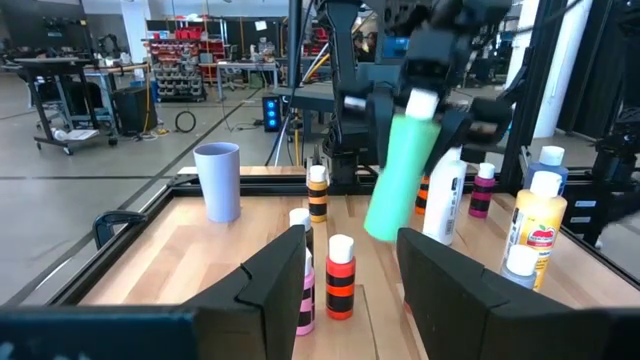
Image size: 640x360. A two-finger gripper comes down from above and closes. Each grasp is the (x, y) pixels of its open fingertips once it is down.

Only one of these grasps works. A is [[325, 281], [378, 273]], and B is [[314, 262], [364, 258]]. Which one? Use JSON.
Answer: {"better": "B", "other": "slips"}

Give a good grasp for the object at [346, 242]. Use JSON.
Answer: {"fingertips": [[312, 261], [369, 269]]}

